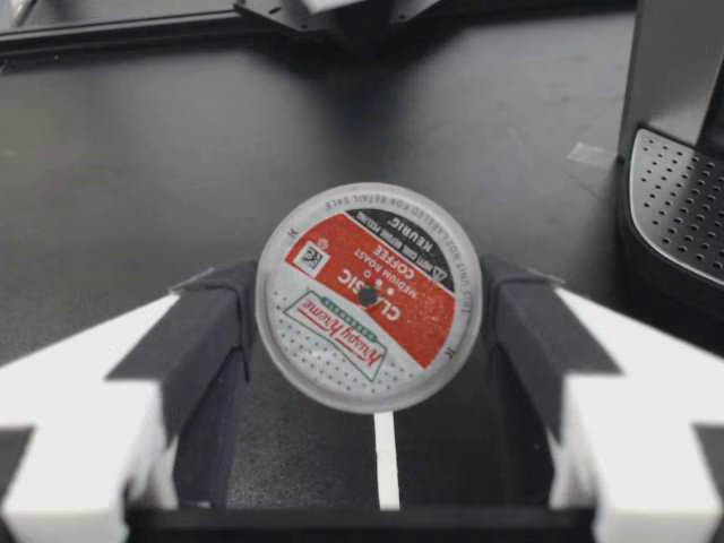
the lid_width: 38 mm
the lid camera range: 120 mm
